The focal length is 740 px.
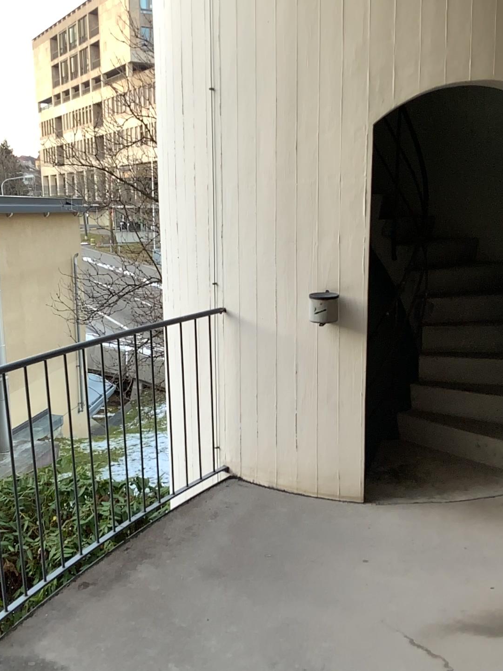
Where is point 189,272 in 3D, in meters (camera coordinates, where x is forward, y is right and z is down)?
(4.43, -0.37, -0.37)

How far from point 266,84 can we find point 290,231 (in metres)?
0.76

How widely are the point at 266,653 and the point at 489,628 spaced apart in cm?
88

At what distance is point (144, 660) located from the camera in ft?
8.56

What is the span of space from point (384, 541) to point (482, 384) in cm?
174

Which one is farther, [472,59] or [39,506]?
[472,59]

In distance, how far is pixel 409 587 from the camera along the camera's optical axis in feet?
10.3

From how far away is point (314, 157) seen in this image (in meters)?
3.81

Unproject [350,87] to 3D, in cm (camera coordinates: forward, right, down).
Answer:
(369, 49, -122)

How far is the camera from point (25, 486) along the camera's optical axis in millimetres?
2971

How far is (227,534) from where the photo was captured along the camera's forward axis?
3.63m

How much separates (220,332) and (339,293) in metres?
0.81

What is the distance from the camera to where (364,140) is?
3.71 meters

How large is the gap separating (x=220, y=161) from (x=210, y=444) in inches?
68.0

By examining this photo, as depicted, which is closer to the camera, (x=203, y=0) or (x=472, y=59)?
(x=472, y=59)

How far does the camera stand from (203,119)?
13.8ft

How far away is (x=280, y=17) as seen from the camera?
3.77 m

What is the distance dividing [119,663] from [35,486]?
81 cm

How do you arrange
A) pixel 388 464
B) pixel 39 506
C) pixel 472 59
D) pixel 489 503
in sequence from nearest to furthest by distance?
1. pixel 39 506
2. pixel 472 59
3. pixel 489 503
4. pixel 388 464

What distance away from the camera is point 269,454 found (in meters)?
4.22

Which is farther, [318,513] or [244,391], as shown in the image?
[244,391]

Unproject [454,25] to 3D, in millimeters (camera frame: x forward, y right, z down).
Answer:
(3610, 977, -1493)

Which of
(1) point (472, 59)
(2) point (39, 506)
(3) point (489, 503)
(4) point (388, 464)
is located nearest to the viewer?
(2) point (39, 506)
